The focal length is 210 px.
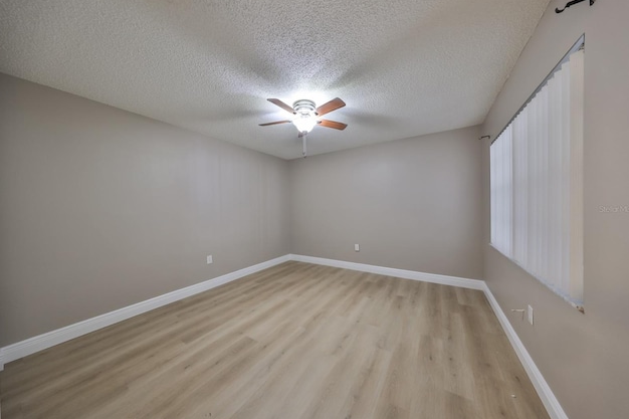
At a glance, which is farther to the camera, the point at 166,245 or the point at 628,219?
the point at 166,245

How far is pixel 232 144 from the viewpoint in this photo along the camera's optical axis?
3696 mm

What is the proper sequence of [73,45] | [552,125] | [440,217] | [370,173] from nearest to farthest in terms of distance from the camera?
[552,125]
[73,45]
[440,217]
[370,173]

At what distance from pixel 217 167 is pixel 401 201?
3.17 metres

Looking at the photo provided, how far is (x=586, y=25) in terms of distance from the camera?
97 cm

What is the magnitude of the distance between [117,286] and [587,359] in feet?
12.4

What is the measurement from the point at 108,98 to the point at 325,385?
337 centimetres

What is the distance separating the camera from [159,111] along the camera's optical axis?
2487 mm

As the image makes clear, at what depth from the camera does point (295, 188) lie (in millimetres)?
4868

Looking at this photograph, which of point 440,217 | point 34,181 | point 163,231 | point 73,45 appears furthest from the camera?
point 440,217

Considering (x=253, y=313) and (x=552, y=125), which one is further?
(x=253, y=313)

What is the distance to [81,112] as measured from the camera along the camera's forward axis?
2158 mm

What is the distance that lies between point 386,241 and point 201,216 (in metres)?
3.14

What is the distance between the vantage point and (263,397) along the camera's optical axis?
4.64ft

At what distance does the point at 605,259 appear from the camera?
0.87 meters

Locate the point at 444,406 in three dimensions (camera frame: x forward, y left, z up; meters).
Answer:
(1.34, -0.82, -1.24)

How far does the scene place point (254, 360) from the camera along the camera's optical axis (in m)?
1.76

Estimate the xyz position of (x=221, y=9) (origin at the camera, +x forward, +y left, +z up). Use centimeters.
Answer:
(124, 55, 119)

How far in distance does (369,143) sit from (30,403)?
4544mm

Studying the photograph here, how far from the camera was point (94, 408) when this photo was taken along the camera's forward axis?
135cm

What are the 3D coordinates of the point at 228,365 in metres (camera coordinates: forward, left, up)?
(1.70, 0.69, -1.26)

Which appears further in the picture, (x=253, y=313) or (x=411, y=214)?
(x=411, y=214)

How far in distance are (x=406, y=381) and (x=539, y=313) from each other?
1.01 m
